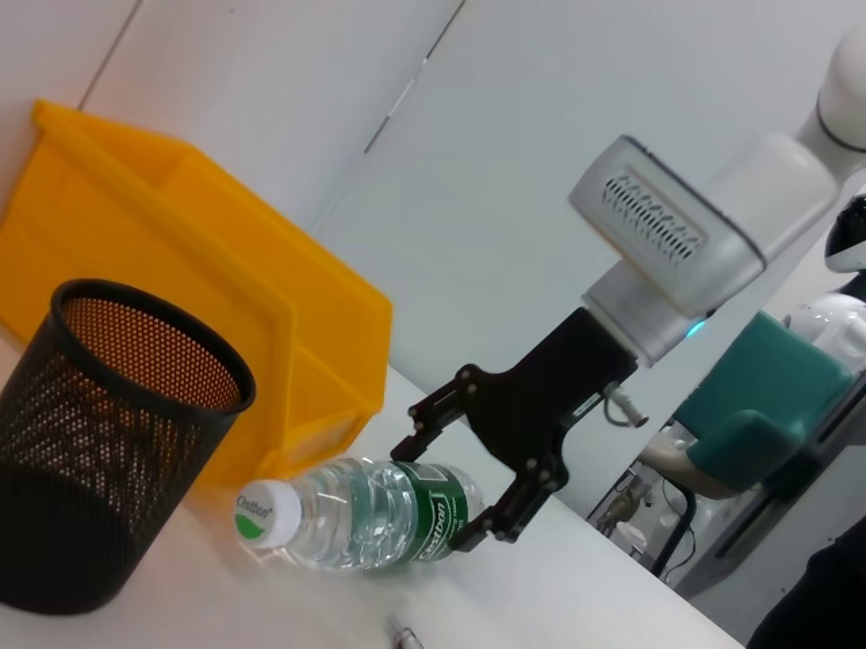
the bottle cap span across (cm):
3.1
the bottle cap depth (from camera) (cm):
38.6
